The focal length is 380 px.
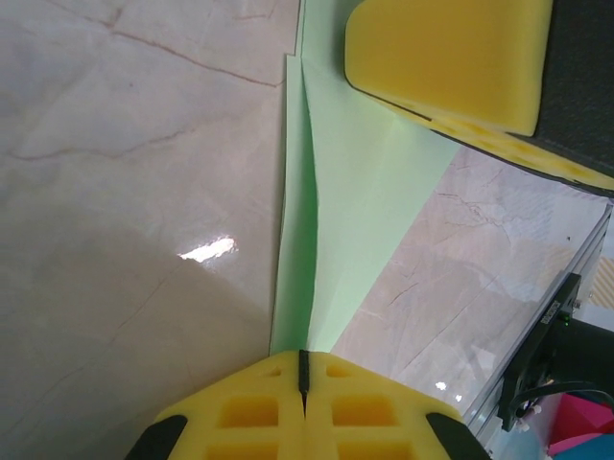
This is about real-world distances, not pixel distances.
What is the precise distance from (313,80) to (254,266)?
42 millimetres

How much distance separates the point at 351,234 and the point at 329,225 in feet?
0.034

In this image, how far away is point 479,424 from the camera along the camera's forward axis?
27.6cm

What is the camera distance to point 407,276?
0.134 metres

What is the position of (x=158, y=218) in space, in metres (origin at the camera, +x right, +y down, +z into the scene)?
(-0.024, -0.002, 0.063)

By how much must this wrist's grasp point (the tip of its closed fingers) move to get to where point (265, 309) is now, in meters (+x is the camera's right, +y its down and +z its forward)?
(-0.009, -0.017, -0.006)

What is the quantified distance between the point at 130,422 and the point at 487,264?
7.19 inches

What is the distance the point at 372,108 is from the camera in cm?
9.7

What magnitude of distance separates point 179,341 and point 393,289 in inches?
3.11

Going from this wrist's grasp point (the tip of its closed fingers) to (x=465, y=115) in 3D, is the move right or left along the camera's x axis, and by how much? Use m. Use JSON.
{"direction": "right", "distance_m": 0.028}

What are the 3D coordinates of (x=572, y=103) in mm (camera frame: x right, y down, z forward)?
(42, -20, 57)

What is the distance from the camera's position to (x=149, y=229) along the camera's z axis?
0.063 m

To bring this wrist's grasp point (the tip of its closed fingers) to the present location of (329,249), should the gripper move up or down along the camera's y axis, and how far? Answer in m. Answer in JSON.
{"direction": "up", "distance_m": 0.030}

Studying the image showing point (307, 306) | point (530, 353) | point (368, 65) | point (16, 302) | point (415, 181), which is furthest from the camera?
point (530, 353)

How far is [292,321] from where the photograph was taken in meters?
0.094

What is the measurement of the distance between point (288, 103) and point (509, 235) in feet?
0.604

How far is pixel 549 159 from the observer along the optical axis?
7.1 cm

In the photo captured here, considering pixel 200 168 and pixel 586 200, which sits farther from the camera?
pixel 586 200

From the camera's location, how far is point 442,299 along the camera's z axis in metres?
0.163

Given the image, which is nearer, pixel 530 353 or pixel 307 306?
pixel 307 306

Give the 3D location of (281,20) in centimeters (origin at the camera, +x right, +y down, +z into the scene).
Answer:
(-0.4, -4.0, 7.1)

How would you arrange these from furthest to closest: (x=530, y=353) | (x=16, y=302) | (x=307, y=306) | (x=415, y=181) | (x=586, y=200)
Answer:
(x=586, y=200)
(x=530, y=353)
(x=415, y=181)
(x=307, y=306)
(x=16, y=302)

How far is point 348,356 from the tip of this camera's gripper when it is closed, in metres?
0.030

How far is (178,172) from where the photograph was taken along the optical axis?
0.064 m

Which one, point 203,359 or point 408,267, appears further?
point 408,267

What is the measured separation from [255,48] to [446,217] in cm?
10.4

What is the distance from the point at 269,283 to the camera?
0.086m
